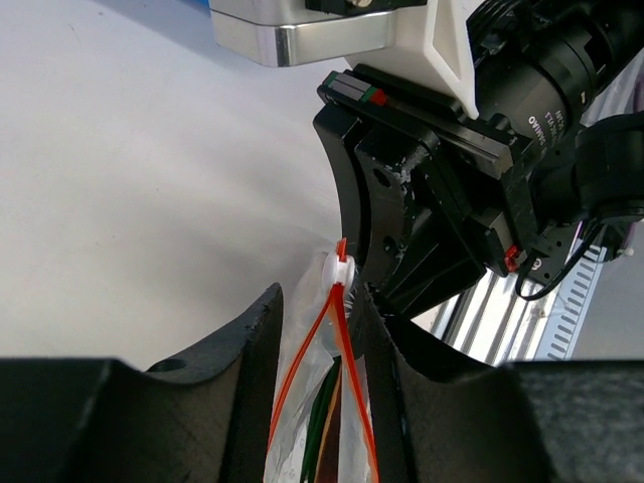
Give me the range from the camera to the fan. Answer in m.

No fan visible

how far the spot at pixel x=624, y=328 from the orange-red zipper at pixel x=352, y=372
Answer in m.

0.425 m

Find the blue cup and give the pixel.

No blue cup in view

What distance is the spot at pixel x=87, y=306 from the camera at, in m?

0.374 m

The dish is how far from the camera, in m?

No dish visible

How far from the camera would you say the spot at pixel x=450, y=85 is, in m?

0.110 m

